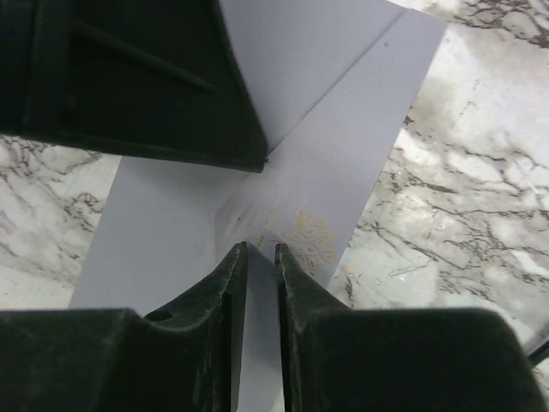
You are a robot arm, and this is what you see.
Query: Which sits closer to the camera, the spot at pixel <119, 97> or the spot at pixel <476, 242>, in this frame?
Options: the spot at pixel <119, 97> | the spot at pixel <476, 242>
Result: the spot at pixel <119, 97>
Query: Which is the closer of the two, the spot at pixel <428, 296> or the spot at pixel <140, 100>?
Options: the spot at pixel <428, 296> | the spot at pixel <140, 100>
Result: the spot at pixel <140, 100>
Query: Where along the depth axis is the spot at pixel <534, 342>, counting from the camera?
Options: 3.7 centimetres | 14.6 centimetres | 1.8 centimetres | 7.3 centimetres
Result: 14.6 centimetres
